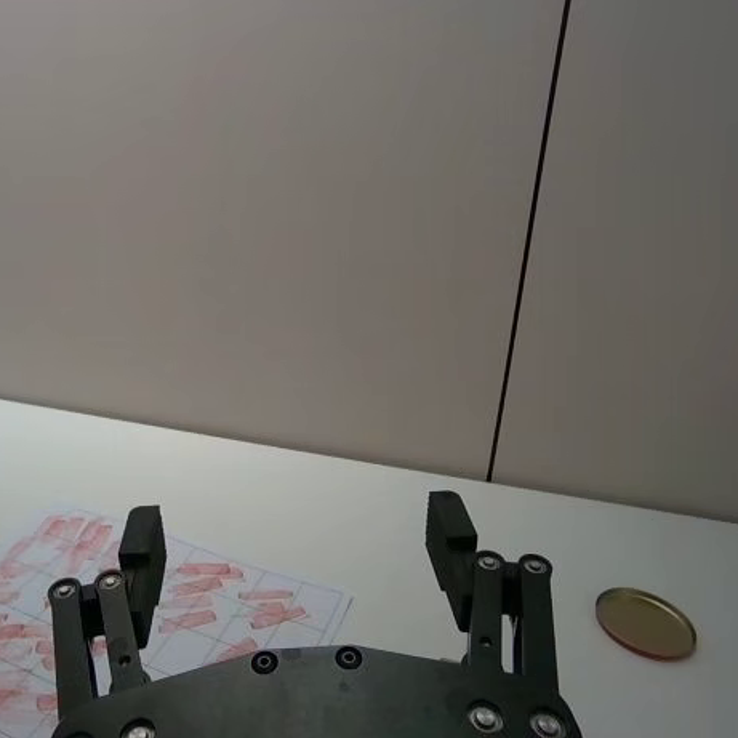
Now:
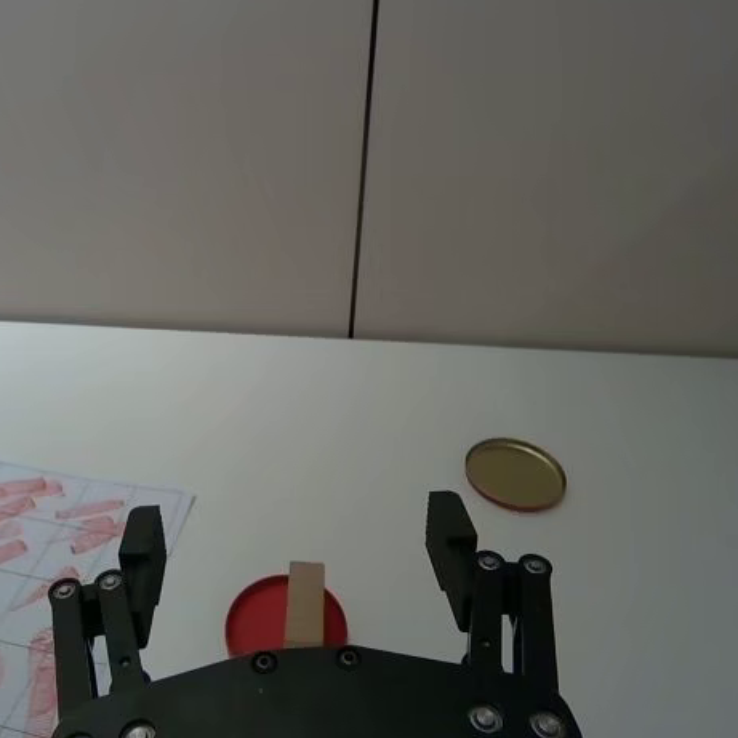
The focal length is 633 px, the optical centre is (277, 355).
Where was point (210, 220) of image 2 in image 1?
[378, 369]
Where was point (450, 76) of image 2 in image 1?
[591, 273]
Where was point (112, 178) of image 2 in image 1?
[304, 330]
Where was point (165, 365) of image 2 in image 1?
[327, 485]
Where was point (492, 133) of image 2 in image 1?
[627, 320]
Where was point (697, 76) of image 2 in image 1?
out of view
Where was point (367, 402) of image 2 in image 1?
[503, 539]
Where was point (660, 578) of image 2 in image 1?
out of view
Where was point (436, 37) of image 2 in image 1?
[580, 244]
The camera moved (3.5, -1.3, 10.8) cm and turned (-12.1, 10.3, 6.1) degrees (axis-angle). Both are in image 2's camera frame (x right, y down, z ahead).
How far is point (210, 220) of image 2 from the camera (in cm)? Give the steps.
Same point in image 1: (378, 369)
Lens distortion: small
Corrected for the turn = (378, 369) rotated by (12.1, -10.3, -6.1) degrees = (258, 230)
Shift in x = 258 - 210 = 48 px
Pixels from centre = 258 - 277 = -19 px
Depth = (focal length * move right - pixels from centre * move ahead) / shift = (633 * 3.5 - (-19) * 10.8) / 48 = (2215.5 - (-205.2)) / 48 = 2420.7 / 48 = 50.4 cm
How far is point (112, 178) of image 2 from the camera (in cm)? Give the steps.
Same point in image 1: (304, 330)
Lens distortion: small
Corrected for the turn = (304, 330) rotated by (12.1, -10.3, -6.1) degrees = (178, 195)
Shift in x = 178 - 112 = 66 px
Pixels from centre = 178 - 277 = -99 px
Depth = (focal length * move right - pixels from centre * move ahead) / shift = (633 * 3.5 - (-99) * 10.8) / 66 = (2215.5 - (-1069.2)) / 66 = 3284.7 / 66 = 49.8 cm
